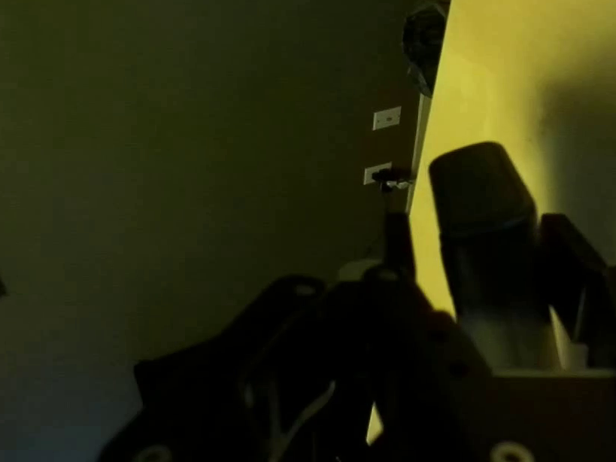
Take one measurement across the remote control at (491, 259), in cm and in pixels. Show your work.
Actual span ≈ 2.7 cm
Opposite edges: (444, 267), (537, 252)
Apparent span = sqrt((537 - 444)^2 + (267 - 252)^2) = 94 px
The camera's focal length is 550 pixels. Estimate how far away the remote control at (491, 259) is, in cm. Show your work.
Depth = focal length * actual span / apparent span = 550 * 2.7 / 94 = 15.8 cm
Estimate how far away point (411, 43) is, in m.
1.682
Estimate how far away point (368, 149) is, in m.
1.956
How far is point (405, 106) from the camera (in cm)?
194.6
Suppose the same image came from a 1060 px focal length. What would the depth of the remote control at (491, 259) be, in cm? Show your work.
Depth = focal length * actual span / apparent span = 1060 * 2.7 / 94 = 30.4 cm
